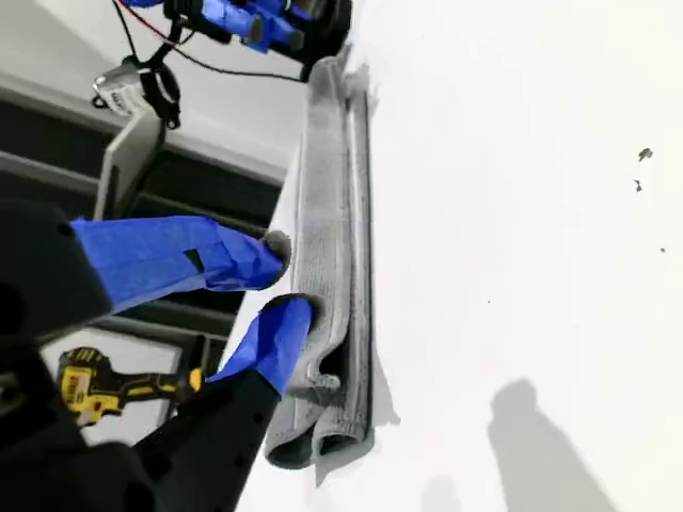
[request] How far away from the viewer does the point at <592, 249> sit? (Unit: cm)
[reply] 13.6 centimetres
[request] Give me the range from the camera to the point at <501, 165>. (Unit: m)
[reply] 0.192 metres
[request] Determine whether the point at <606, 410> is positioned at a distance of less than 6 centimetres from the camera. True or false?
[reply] false
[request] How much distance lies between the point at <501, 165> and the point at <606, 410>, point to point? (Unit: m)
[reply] 0.104 metres
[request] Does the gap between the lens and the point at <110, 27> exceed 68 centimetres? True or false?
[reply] true
